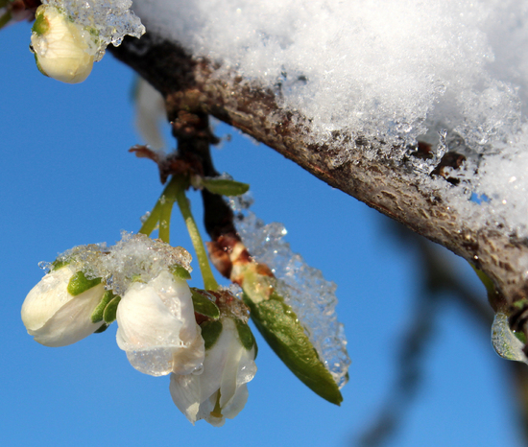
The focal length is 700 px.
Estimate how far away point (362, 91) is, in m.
0.058
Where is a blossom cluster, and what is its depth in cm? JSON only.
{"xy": [150, 320], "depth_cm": 5.5}
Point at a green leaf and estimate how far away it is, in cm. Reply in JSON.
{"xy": [293, 345], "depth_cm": 6.3}
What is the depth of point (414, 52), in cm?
5.8
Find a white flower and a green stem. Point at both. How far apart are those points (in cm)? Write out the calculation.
White flower: at (159, 327), depth ≈ 5.6 cm
Green stem: at (194, 235), depth ≈ 7.0 cm
Difference in the image plane ≈ 0.7 cm
Depth difference = 7.0 - 5.6 = 1.4 cm
Total distance = √(difference in the image plane² + depth difference²) = √(0.7² + 1.4²) = 1.6 cm
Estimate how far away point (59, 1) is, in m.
0.059
